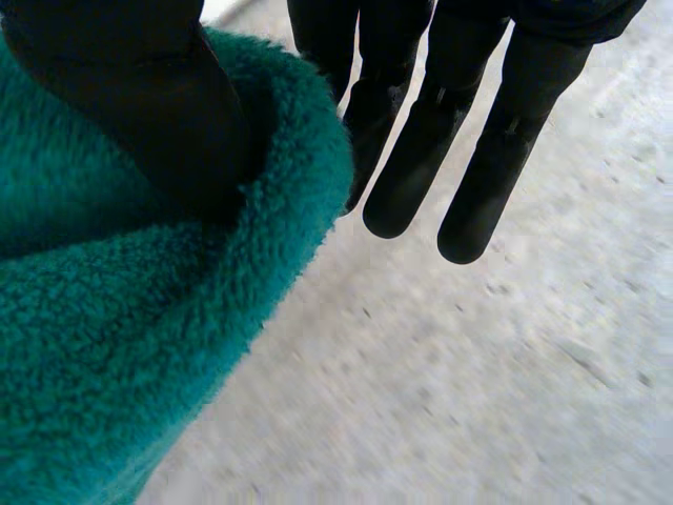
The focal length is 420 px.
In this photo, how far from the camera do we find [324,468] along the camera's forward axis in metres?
0.512

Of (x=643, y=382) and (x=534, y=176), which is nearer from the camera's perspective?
(x=643, y=382)

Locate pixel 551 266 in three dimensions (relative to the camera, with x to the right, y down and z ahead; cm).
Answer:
(29.1, 2.3, 54.8)

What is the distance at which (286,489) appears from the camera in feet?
1.677

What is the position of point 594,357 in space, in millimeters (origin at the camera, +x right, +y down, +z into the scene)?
(318, 131, 499)

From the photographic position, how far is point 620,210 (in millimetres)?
556

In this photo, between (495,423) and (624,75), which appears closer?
(495,423)

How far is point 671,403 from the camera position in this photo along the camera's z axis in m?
0.466

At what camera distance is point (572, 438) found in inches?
18.62

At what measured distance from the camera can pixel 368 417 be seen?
0.524 meters

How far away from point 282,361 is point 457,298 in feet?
0.835

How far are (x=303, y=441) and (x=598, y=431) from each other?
1.147ft

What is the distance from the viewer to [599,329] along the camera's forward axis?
1.668ft

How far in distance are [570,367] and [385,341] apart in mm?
227

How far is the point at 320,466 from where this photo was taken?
514mm

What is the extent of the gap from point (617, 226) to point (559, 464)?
313 millimetres

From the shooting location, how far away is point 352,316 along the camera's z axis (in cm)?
57.7

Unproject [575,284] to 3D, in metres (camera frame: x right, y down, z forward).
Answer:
(0.315, 0.046, 0.534)

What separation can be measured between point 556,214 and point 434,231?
0.168 m

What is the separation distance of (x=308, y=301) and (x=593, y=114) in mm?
507
